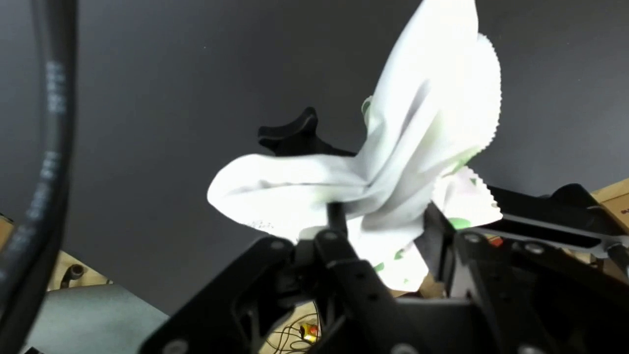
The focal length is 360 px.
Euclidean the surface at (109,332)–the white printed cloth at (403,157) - 62 in
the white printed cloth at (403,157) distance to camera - 6 in
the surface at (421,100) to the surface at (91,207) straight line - 18 in
